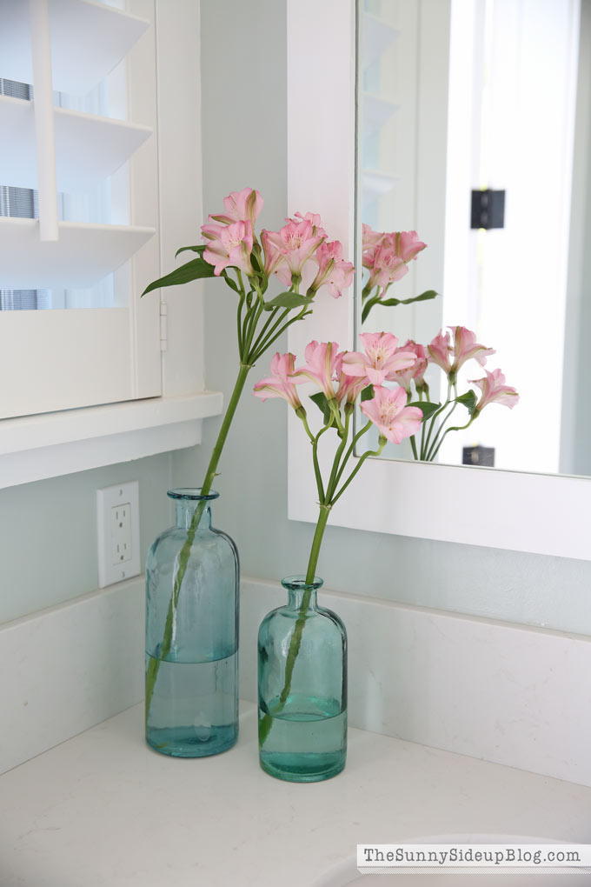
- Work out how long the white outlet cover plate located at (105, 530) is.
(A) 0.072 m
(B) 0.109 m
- (B)
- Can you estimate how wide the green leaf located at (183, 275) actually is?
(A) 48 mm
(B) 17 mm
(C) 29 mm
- (B)
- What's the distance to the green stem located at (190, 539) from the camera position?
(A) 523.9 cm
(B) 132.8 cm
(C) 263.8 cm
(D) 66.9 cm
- (B)
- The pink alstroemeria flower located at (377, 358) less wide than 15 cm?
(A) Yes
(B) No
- (A)
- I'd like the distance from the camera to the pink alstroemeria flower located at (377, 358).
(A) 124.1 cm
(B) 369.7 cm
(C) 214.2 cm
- (A)
